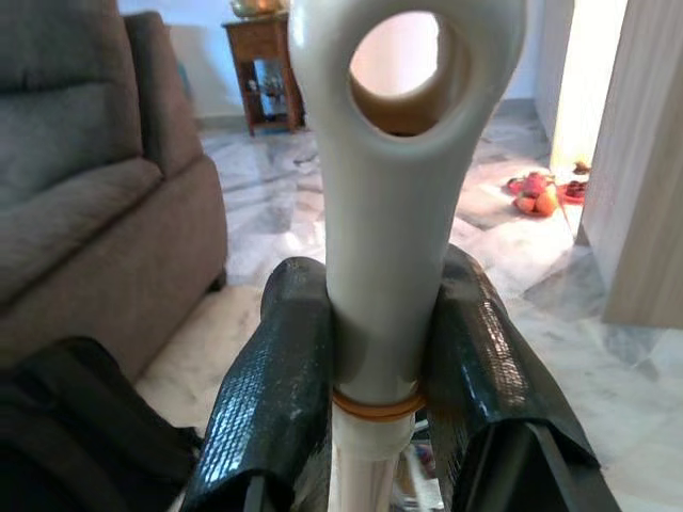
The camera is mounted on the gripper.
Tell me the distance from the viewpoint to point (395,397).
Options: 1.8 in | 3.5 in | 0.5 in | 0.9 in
3.5 in
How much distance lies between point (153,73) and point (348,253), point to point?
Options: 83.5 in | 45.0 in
45.0 in
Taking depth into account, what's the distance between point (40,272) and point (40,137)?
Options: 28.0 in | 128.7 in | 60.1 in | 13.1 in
13.1 in
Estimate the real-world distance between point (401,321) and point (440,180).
1.1 in
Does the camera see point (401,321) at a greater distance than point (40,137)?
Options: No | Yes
No
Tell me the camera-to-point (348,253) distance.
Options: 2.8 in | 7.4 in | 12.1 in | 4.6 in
2.8 in
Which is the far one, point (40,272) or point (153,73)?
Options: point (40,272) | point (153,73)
point (153,73)
